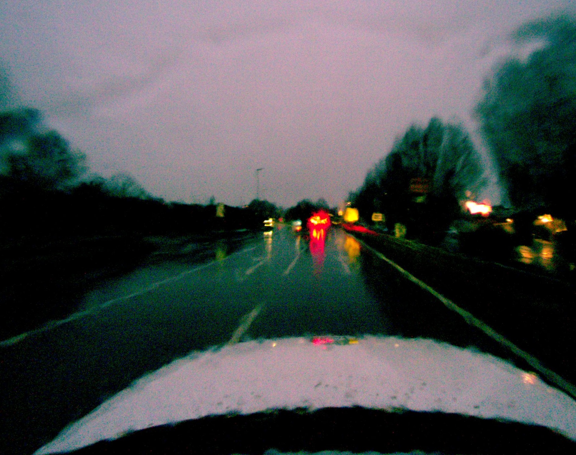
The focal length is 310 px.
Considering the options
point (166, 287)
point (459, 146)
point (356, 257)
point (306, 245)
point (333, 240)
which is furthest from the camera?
point (333, 240)

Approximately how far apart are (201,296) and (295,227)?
27175 millimetres

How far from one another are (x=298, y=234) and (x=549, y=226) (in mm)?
26528

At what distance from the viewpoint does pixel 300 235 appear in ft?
110

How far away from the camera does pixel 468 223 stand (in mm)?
24108

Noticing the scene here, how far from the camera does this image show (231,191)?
36.8 m

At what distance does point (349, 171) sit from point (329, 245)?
2212 cm

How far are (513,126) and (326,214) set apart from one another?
5689 cm

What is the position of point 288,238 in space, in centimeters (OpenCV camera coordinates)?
(22, 120, 3363)

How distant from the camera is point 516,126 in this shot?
6.83 meters

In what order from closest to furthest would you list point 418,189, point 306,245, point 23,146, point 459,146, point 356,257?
point 418,189 → point 23,146 → point 459,146 → point 306,245 → point 356,257

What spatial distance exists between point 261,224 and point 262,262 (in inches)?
1423

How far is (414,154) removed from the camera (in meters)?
17.9

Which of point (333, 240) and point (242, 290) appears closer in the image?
point (242, 290)

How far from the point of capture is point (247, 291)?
6.87m

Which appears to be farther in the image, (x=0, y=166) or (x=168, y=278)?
(x=0, y=166)

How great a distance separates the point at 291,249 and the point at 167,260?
12.8 metres

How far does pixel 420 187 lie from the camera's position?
37.6ft

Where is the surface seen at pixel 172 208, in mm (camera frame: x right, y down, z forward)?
(-11773, -2032, 34574)

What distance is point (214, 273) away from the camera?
36.8 m

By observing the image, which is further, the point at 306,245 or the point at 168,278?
the point at 306,245

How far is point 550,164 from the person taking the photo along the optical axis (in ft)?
24.0

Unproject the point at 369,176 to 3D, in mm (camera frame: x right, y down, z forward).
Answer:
(8485, -5188, 31221)
